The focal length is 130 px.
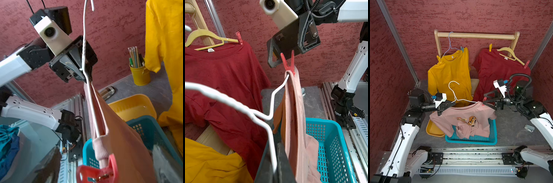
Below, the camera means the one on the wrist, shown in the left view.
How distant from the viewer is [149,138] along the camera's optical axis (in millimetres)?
442

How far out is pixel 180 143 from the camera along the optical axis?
406mm

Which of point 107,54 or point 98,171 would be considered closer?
point 98,171

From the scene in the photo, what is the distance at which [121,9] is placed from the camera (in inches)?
24.51

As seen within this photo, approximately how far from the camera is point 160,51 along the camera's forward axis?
0.410 metres

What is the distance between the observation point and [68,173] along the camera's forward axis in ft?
1.752

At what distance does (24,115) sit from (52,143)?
0.253 meters

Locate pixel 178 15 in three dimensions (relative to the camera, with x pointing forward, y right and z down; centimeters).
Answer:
(31.5, 24.3, -19.9)

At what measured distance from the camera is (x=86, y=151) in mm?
441

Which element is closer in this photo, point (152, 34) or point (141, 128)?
point (152, 34)

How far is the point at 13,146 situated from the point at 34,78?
340 mm

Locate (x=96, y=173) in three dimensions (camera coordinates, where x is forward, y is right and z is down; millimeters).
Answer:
(101, 5, 59)

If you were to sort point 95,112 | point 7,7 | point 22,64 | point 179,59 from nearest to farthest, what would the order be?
point 95,112 < point 22,64 < point 179,59 < point 7,7

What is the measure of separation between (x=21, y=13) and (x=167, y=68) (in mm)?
669

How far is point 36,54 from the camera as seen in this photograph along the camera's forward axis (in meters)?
0.346

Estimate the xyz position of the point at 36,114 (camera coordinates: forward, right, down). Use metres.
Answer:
(0.500, -0.200, 0.078)

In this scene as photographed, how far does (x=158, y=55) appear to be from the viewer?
0.422 meters

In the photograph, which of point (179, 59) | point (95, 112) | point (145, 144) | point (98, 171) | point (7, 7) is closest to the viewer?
point (98, 171)

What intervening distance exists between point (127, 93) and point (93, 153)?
1.161 ft

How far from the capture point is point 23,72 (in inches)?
15.24

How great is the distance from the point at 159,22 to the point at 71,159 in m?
0.580

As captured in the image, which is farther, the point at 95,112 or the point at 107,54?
the point at 107,54

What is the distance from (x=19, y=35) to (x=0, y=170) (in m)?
0.568
